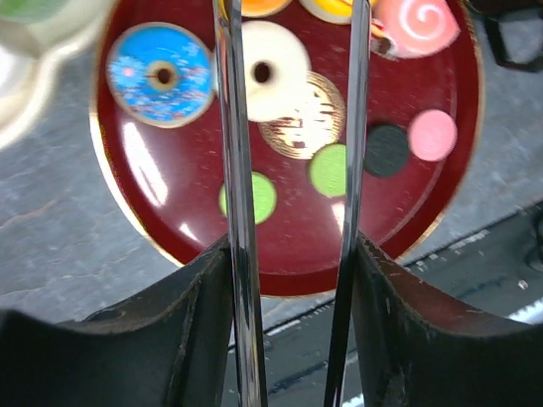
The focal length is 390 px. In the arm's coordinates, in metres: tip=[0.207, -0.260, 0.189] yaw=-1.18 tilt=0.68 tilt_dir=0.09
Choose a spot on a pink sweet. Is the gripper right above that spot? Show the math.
Pink sweet: at (432, 129)
Spot straight below the gripper: (244, 167)
Gap right in the picture ~ 0.162 m
Gap up in the picture ~ 0.028 m
Picture right, in the arm's axes = (cos(yaw), sin(yaw)) = (cos(-1.18), sin(-1.18)) = (0.381, -0.925)
Picture up, in the arm's axes = (-sin(yaw), cos(yaw)) = (0.925, 0.381)
Move = gap right * picture right + gap up * picture up = 0.162 * (0.381, -0.925) + 0.028 * (0.925, 0.381) = (0.088, -0.139) m
Target = tip + move = (0.207, -0.260) + (0.088, -0.139) = (0.295, -0.399) m
Distance to move = sqrt(0.088**2 + (-0.139)**2) = 0.165 m
Lined up (within 0.02 m)? 0.165 >= 0.02, so no
